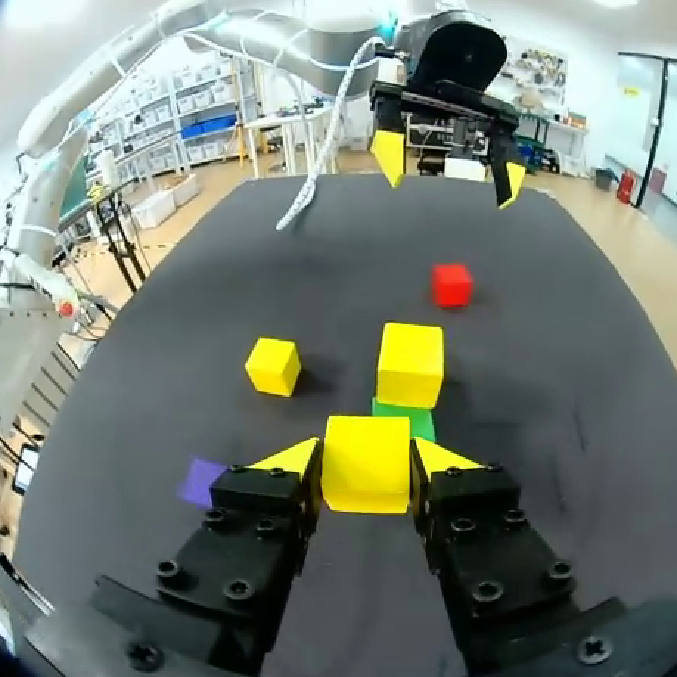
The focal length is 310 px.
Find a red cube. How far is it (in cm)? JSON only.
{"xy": [450, 279], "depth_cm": 28.5}
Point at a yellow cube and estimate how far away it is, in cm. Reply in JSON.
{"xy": [412, 347], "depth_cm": 14.4}
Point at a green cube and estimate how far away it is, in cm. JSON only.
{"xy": [421, 419], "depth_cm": 15.1}
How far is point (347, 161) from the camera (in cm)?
317.9
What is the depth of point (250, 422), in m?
0.21
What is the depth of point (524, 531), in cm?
5.4
